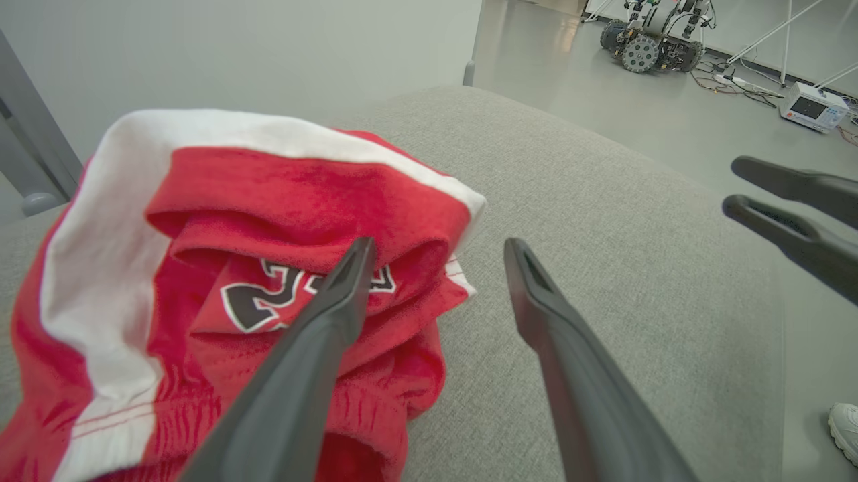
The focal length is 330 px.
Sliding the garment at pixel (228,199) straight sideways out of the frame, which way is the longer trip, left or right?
Right
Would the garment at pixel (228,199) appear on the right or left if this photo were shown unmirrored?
Left
